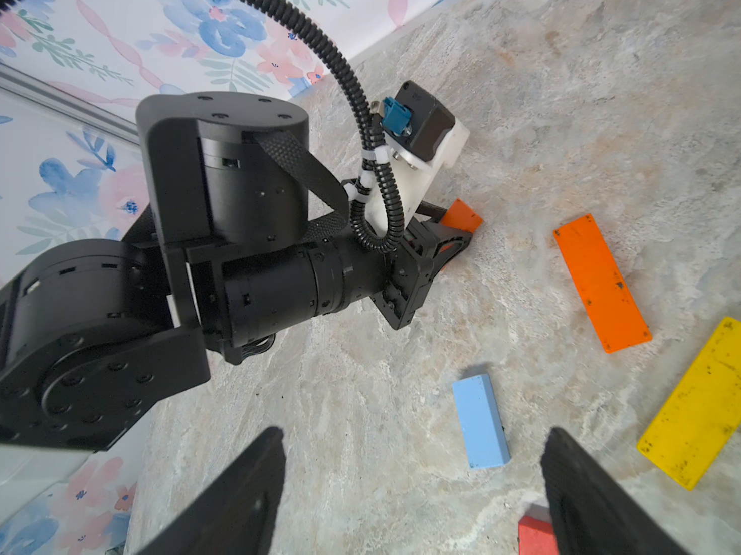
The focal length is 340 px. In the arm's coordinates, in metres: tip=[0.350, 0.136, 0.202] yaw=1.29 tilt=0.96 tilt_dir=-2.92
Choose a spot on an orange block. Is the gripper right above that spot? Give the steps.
Orange block: at (620, 326)
Where the gripper would land: (567, 406)
Gap right in the picture ≈ 0.042 m
Gap up in the picture ≈ 0.049 m
Picture right, in the arm's axes = (cos(yaw), sin(yaw)) = (cos(1.29), sin(1.29)) = (0.277, 0.961)
Picture up, in the arm's axes = (-sin(yaw), cos(yaw)) = (-0.961, 0.277)
Move = gap right × picture right + gap up × picture up = 0.042 × (0.277, 0.961) + 0.049 × (-0.961, 0.277) = (-0.035, 0.054) m
Target = tip + move = (0.350, 0.136) + (-0.035, 0.054) = (0.315, 0.190) m
Length of the move = √((-0.035)² + 0.054²) = 0.064 m
Lined up (within 0.02 m)? 0.064 ≥ 0.02, so no
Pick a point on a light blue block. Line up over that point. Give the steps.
Light blue block: at (480, 420)
Where the gripper would land: (567, 406)
Gap right in the picture ≈ -0.062 m
Gap up in the picture ≈ -0.011 m
Picture right, in the arm's axes = (cos(yaw), sin(yaw)) = (cos(1.29), sin(1.29)) = (0.277, 0.961)
Picture up, in the arm's axes = (-sin(yaw), cos(yaw)) = (-0.961, 0.277)
Move = gap right × picture right + gap up × picture up = -0.062 × (0.277, 0.961) + (-0.011) × (-0.961, 0.277) = (-0.007, -0.063) m
Target = tip + move = (0.350, 0.136) + (-0.007, -0.063) = (0.343, 0.073) m
Length of the move = √((-0.007)² + (-0.063)²) = 0.063 m
Already lined up (within 0.02 m)? 0.063 ≥ 0.02, so no
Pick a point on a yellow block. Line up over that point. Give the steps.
Yellow block: at (740, 359)
Where the gripper would land: (567, 406)
Gap right in the picture ≈ 0.098 m
Gap up in the picture ≈ 0.027 m
Picture right, in the arm's axes = (cos(yaw), sin(yaw)) = (cos(1.29), sin(1.29)) = (0.277, 0.961)
Picture up, in the arm's axes = (-sin(yaw), cos(yaw)) = (-0.961, 0.277)
Move = gap right × picture right + gap up × picture up = 0.098 × (0.277, 0.961) + 0.027 × (-0.961, 0.277) = (0.001, 0.102) m
Target = tip + move = (0.350, 0.136) + (0.001, 0.102) = (0.351, 0.238) m
Length of the move = √(0.001² + 0.102²) = 0.102 m
Already lined up (within 0.02 m)? 0.102 ≥ 0.02, so no
